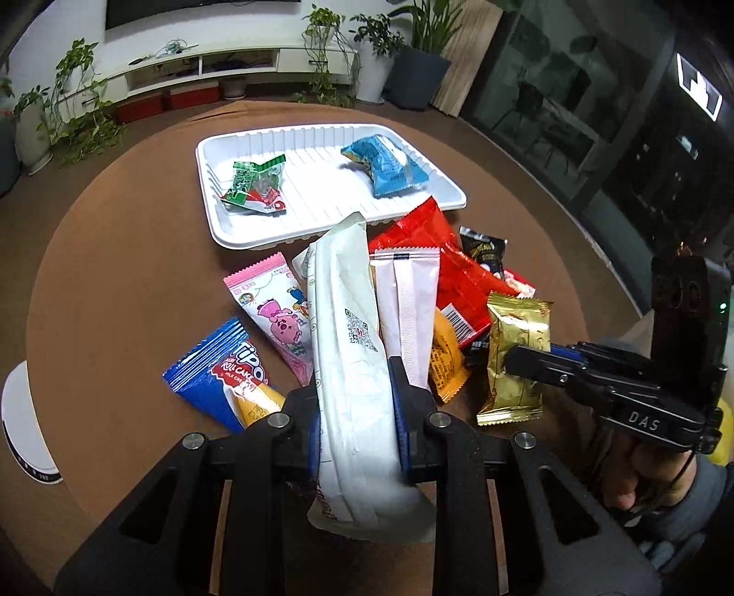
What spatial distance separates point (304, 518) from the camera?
0.123 meters

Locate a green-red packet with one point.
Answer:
(254,188)

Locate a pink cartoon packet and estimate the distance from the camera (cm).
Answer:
(280, 311), 16.7 cm

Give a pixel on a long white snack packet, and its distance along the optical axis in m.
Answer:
(348, 339), 0.106 m

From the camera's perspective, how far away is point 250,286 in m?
0.168

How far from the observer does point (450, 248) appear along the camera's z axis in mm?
200

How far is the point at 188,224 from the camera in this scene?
21.3 centimetres

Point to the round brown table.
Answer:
(115, 229)

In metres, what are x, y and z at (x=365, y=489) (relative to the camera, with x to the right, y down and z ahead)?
(0.002, 0.062, 0.076)

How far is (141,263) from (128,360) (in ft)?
0.272

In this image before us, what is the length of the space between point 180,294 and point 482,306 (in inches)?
8.58

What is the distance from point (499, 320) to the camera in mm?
154

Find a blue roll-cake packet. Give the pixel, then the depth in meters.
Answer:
(216, 371), 0.142 meters

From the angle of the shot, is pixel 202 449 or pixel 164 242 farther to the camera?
pixel 164 242

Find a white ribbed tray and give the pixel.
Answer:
(321, 215)

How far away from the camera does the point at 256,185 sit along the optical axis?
0.236 m

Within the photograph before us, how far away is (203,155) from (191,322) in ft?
0.585

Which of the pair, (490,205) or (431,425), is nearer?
(431,425)

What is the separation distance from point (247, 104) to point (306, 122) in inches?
4.54

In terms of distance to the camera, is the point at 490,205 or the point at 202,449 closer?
the point at 202,449

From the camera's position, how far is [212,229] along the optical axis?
0.181 meters

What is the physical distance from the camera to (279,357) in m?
0.174

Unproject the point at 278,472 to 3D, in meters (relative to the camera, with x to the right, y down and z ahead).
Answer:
(-0.022, 0.048, 0.064)
